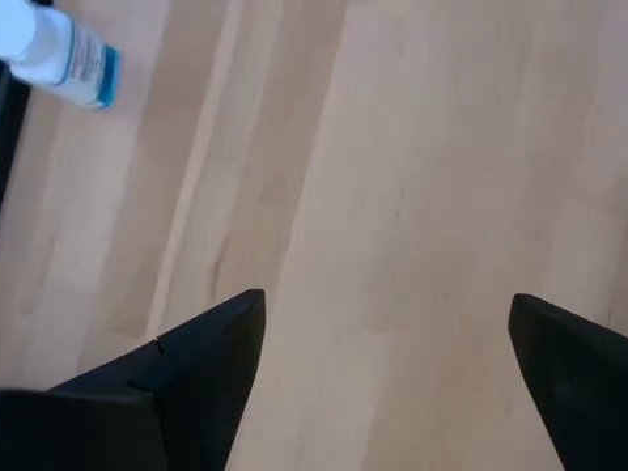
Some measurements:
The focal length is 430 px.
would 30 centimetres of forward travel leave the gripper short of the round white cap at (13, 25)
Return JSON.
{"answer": false}

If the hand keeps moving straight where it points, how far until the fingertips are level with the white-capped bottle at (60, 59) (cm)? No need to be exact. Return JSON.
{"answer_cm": 21}

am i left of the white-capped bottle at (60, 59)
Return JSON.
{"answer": false}

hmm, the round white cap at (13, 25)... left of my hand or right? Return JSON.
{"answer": "left"}

